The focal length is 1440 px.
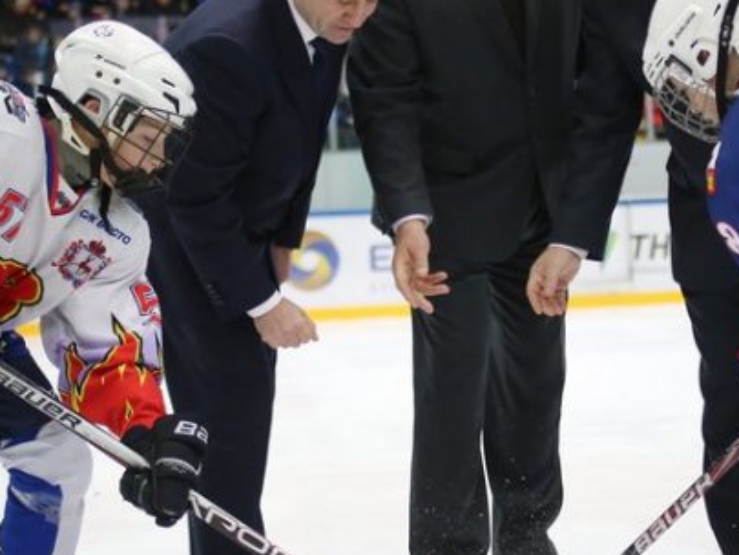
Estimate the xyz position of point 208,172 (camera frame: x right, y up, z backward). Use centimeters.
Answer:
(-29, 19, -265)

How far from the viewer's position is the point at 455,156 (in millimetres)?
3073

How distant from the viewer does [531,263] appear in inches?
125

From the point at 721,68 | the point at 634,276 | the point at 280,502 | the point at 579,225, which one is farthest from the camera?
the point at 634,276

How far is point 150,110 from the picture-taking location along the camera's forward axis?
90.8 inches

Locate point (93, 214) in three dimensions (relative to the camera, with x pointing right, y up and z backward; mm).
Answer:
(-479, 110, -2526)

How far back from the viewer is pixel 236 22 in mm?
2684

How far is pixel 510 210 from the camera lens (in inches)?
120

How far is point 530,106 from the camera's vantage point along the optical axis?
10.0 ft

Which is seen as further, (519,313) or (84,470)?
(519,313)

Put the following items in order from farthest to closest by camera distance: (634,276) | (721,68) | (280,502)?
(634,276), (280,502), (721,68)

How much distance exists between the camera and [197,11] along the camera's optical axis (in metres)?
2.79

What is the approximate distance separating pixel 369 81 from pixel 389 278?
18.6 ft

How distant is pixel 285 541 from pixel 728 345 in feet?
4.45

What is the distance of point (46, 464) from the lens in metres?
2.60

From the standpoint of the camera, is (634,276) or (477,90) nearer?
(477,90)

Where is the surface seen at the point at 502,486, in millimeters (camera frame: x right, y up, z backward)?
(301, -472, -3236)

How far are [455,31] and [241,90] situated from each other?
567 millimetres

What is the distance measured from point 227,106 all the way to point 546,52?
78 cm

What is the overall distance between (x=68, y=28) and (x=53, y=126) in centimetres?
815

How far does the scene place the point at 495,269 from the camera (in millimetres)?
3205

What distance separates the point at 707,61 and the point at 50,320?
1261 millimetres

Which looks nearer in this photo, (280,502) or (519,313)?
(519,313)
